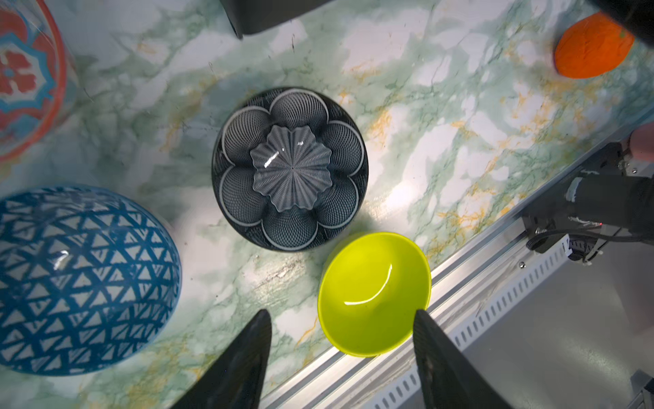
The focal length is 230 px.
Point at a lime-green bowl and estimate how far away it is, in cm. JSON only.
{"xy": [375, 286], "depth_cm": 25.8}
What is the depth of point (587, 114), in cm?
33.3
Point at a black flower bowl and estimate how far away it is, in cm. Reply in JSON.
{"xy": [289, 168], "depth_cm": 21.3}
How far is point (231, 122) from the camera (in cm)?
15.5
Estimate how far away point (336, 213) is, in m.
0.20
